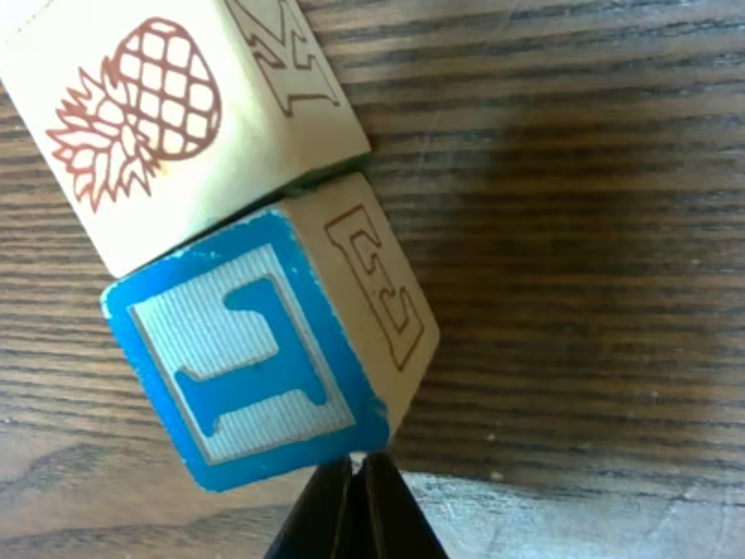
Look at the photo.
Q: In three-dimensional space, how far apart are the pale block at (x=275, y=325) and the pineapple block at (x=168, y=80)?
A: About 3.0 centimeters.
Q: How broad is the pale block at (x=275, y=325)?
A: About 4.1 centimeters.
